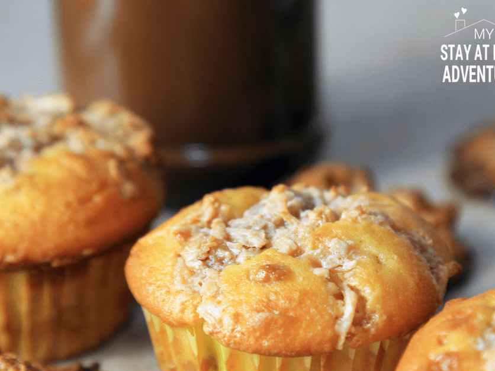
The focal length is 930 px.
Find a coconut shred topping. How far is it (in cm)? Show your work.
Pixel: (286, 237)
Endpoints: (182, 249), (428, 239)
Size in pixels = sqrt((428 - 182)^2 + (249 - 239)^2) = 246 px
Physical size ≈ 5.6 cm
Depth = focal length * physical size / size in pixels = 930 * 5.6 / 246 = 21.2 cm
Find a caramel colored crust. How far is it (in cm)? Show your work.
Pixel: (293, 285)
Endpoints: (128, 283), (455, 268)
Size in pixels = sqrt((455 - 128)^2 + (283 - 268)^2) = 327 px
Physical size ≈ 7.1 cm
Depth = focal length * physical size / size in pixels = 930 * 7.1 / 327 = 20.2 cm
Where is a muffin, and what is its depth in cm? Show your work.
Pixel: (286, 315)
Endpoints: (154, 348), (455, 267)
Size in pixels = sqrt((455 - 154)^2 + (348 - 267)^2) = 312 px
Physical size ≈ 6.9 cm
Depth = focal length * physical size / size in pixels = 930 * 6.9 / 312 = 20.6 cm
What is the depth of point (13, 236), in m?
0.228
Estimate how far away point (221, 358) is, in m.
0.206
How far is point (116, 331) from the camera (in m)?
0.268
